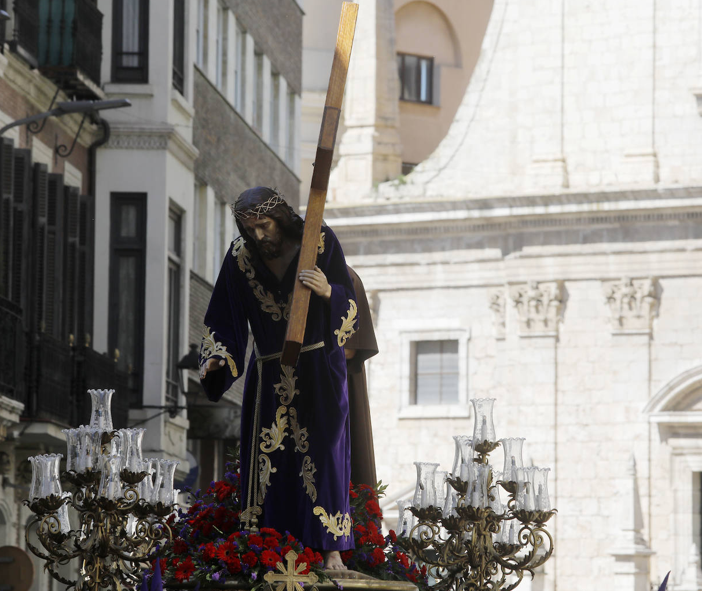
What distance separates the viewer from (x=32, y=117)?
38.3 m

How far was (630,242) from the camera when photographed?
2756 inches

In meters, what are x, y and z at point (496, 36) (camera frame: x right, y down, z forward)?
(2.94, -5.24, 75.10)

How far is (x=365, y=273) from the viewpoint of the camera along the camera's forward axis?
7433 cm

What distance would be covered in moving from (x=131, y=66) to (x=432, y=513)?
29444mm

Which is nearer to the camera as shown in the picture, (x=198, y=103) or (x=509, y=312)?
(x=198, y=103)

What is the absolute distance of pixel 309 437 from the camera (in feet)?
48.5

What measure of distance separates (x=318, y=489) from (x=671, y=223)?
181 ft

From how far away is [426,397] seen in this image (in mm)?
72840

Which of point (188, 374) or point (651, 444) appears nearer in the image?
point (188, 374)

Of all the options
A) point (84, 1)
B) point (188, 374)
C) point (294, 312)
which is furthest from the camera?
point (188, 374)

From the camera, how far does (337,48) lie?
14700 mm

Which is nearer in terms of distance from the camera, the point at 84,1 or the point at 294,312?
the point at 294,312

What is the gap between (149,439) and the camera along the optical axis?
45.8 meters

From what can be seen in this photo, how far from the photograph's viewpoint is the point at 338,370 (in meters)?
14.9

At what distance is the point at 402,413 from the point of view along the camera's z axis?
72493 millimetres

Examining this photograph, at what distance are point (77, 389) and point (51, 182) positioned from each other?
2685mm

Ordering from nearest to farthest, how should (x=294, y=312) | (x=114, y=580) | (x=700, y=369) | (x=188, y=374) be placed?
(x=294, y=312) < (x=114, y=580) < (x=188, y=374) < (x=700, y=369)

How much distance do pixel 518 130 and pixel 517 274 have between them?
3.64 metres

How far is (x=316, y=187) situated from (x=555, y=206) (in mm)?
56364

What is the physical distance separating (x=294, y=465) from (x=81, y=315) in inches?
1195

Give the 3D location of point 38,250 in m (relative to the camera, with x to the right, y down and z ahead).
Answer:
(-3.52, -0.51, 41.78)

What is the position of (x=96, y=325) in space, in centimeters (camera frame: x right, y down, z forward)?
(-318, 37, 4623)
